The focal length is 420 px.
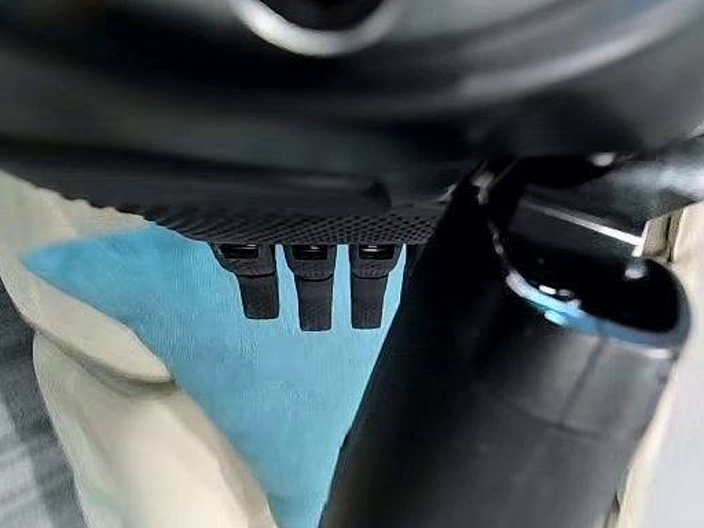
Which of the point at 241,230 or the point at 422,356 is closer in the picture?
the point at 422,356

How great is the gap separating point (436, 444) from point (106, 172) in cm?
6.6

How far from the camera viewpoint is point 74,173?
0.064 meters

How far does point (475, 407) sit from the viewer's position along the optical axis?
2.44 inches

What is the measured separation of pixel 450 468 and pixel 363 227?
0.051 metres

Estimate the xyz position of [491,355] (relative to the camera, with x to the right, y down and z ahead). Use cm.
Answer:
(2.0, 1.3, 5.9)

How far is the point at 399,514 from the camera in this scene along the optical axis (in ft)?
0.240

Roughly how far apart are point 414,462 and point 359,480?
0.016 m

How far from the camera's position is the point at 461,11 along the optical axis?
50 mm

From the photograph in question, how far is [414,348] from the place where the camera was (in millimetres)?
69

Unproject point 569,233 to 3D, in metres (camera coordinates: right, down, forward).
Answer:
(0.031, -0.004, 0.059)

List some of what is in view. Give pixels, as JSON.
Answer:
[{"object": "blue cushion", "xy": [266, 382]}]

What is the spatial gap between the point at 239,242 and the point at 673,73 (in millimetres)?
92

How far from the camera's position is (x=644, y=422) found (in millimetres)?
59

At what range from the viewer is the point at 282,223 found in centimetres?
9.0

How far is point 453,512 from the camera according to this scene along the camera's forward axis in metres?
0.069
